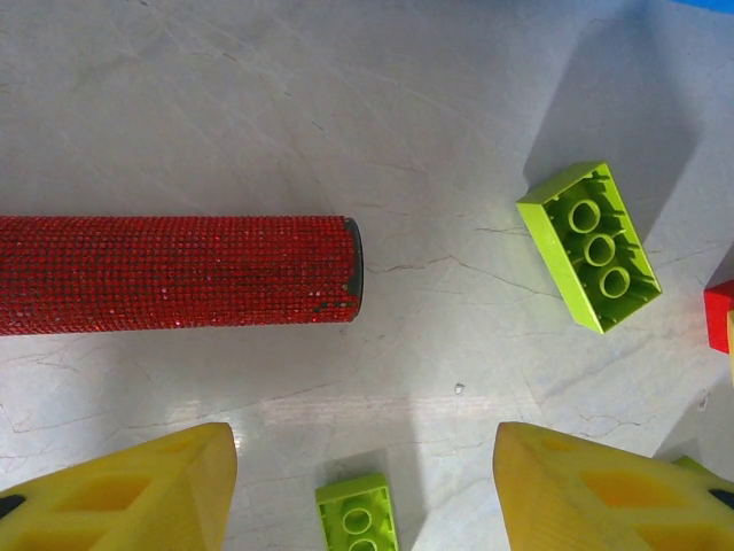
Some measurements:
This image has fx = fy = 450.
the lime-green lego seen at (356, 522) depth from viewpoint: 7.7 inches
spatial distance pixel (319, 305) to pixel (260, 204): 2.0 inches
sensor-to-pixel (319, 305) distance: 5.9 inches
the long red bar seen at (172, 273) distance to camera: 5.4 inches
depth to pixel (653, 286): 7.4 inches
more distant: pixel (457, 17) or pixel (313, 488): pixel (313, 488)
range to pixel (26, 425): 6.9 inches
